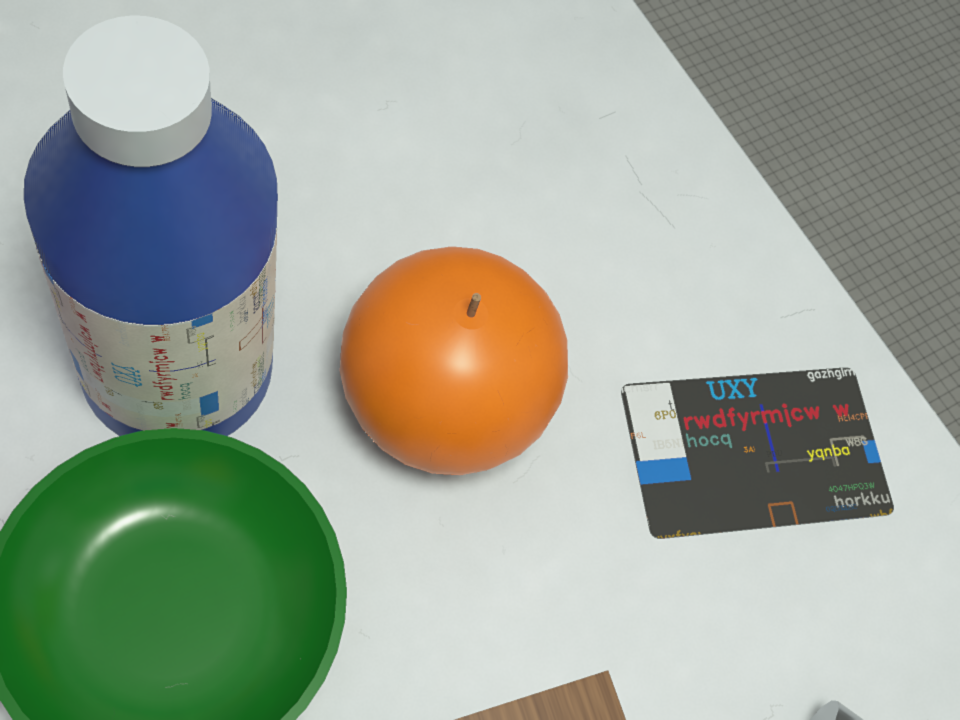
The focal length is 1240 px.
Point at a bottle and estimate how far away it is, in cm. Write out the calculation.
Position in the image: (156, 233)
Opposite edges: (29, 225), (276, 225)
Size in the image = 276 - 29 = 247 px
Actual size ≈ 5.7 cm
Depth = focal length × actual size / size in the image = 1240 × 5.7 / 247 = 28.6 cm
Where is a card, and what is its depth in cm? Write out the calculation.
Position in the image: (754, 452)
Opposite edges: (749, 374), (765, 527)
Size in the image = √((765 - 749)² + (527 - 374)²) = 154 px
Actual size ≈ 5.4 cm
Depth = focal length × actual size / size in the image = 1240 × 5.4 / 154 = 43.5 cm
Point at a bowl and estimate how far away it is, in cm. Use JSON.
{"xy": [168, 585], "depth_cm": 36.2}
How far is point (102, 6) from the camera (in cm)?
44.7
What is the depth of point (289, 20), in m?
0.458
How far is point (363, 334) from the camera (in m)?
0.355
